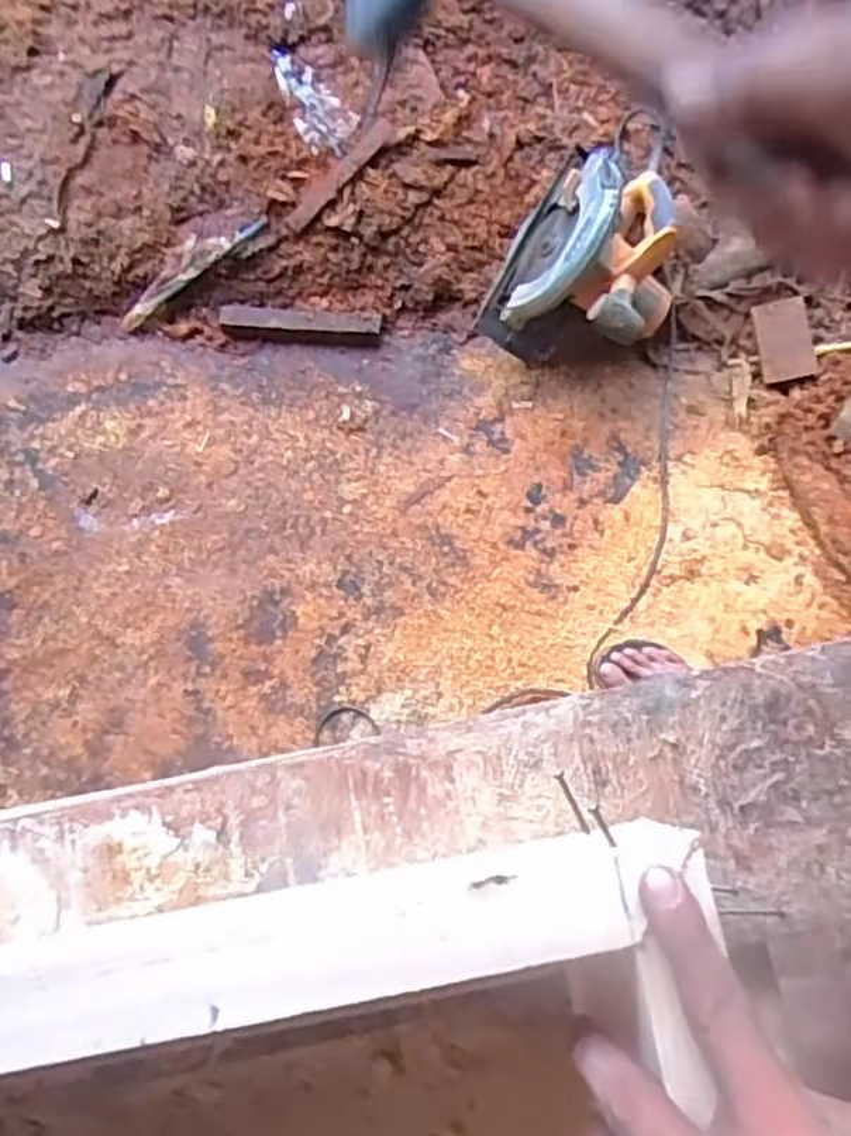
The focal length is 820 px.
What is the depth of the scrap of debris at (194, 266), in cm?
131.3
